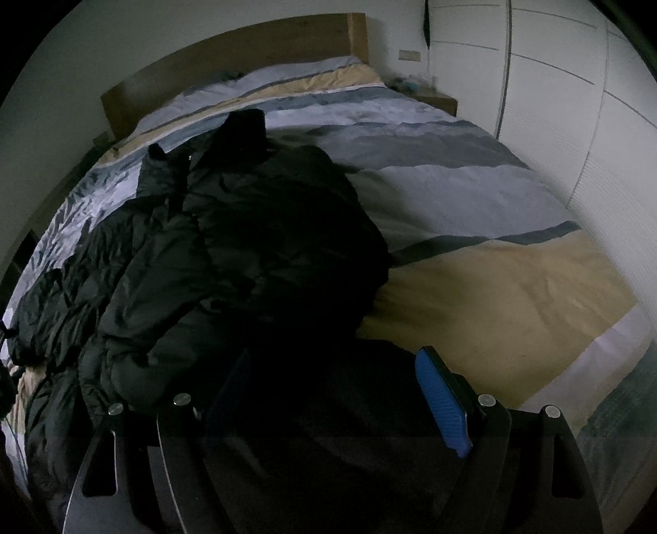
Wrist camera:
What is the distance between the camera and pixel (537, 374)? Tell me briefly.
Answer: Estimated at 15.9 centimetres.
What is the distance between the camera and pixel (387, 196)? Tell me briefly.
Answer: Estimated at 31.8 centimetres.
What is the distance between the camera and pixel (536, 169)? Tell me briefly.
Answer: Estimated at 82.6 centimetres.
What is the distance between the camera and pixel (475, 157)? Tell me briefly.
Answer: Estimated at 40.5 centimetres.
